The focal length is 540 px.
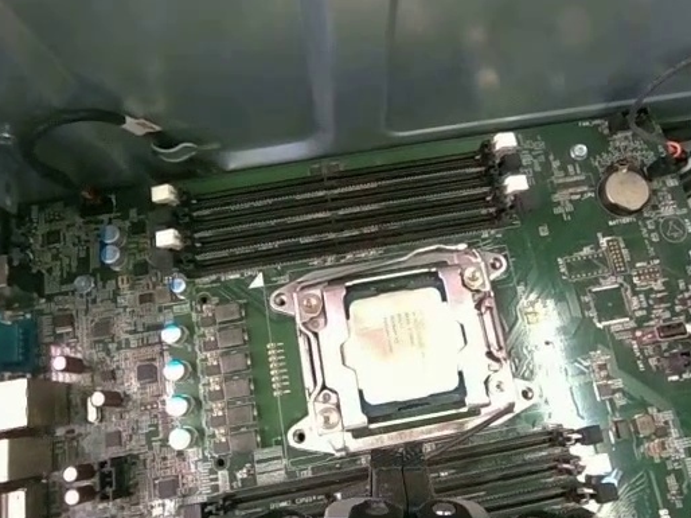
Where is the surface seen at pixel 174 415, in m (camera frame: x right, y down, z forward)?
(-0.066, 0.060, 0.208)

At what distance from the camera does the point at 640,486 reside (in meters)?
0.20

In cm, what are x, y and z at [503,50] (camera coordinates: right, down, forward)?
(5.8, -7.6, 19.3)

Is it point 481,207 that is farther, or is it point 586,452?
point 481,207

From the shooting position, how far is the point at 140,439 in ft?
0.70

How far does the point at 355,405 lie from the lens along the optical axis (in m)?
0.21

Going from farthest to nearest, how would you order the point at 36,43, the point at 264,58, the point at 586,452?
the point at 586,452 → the point at 264,58 → the point at 36,43

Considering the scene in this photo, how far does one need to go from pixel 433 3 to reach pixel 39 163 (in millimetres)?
151

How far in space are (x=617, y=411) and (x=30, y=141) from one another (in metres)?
0.25

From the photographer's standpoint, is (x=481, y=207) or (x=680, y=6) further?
(x=481, y=207)

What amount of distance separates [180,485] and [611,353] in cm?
18.3

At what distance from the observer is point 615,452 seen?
20.8 cm

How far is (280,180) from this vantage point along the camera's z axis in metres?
0.24

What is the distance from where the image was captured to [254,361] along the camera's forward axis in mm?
221

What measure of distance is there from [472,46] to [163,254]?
0.14 metres

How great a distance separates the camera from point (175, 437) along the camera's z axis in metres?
0.20

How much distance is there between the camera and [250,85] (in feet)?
0.64

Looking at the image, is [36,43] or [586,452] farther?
[586,452]

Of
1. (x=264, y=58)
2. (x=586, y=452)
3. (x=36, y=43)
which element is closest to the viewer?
(x=36, y=43)

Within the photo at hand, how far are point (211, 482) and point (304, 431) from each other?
4.1cm

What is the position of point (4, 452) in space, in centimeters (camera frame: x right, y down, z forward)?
(-11.7, 6.7, 18.6)

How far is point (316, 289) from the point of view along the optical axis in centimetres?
22.4

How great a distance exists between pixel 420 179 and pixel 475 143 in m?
0.03
